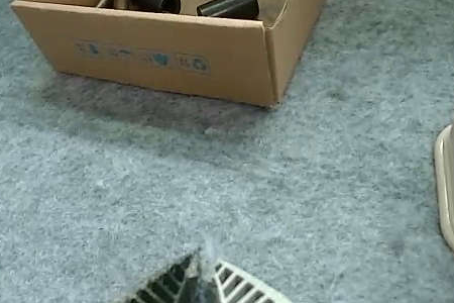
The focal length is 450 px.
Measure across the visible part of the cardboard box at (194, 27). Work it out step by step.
True size ≈ 16.0 cm
Edges: (25, 27), (311, 27)
Size in pixels = 311 − 25 = 286 px
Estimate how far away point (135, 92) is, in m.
0.267
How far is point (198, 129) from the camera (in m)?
0.241
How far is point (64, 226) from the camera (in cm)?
22.4
